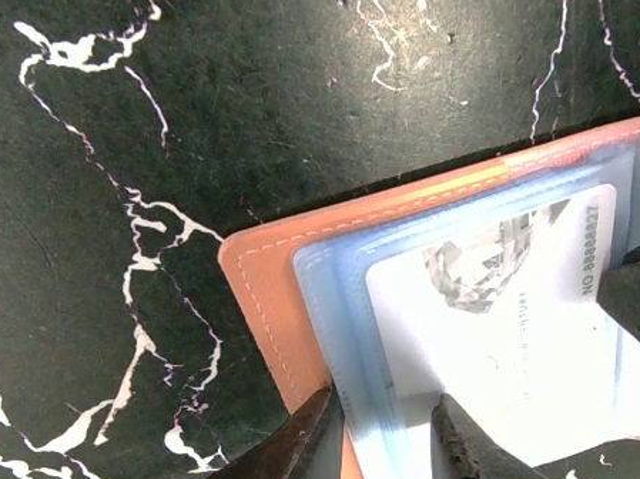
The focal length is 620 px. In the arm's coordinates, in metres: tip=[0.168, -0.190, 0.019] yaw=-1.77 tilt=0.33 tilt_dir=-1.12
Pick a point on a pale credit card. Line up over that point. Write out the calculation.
Pale credit card: pixel (498, 331)
Going straight down, the gripper lands at: (382, 395)
Gap right in the picture ≈ 0.027 m
Gap up in the picture ≈ 0.019 m
Picture right, in the arm's axes = (cos(yaw), sin(yaw)) = (cos(-1.77), sin(-1.77)) = (-0.198, -0.980)
Picture up, in the arm's axes = (-sin(yaw), cos(yaw)) = (0.980, -0.198)
Move = gap right × picture right + gap up × picture up = 0.027 × (-0.198, -0.980) + 0.019 × (0.980, -0.198) = (0.013, -0.030) m
Target = tip + move = (0.168, -0.190) + (0.013, -0.030) = (0.181, -0.220) m
Distance to move = √(0.013² + (-0.030)²) = 0.033 m
Lined up before the move (within 0.02 m)? 0.033 ≥ 0.02, so no
